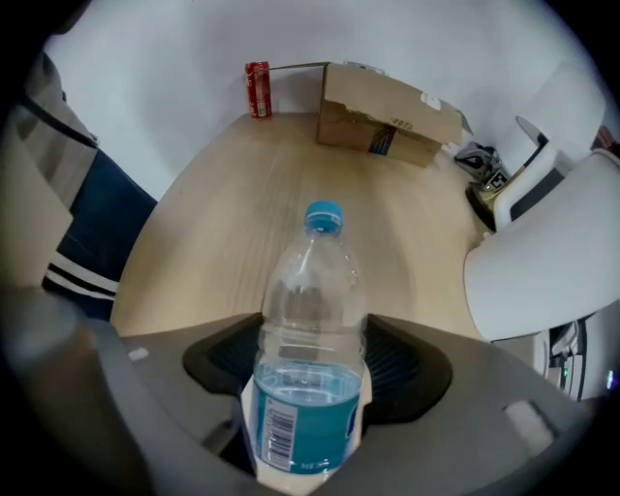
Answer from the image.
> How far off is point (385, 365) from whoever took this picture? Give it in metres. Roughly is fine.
0.06
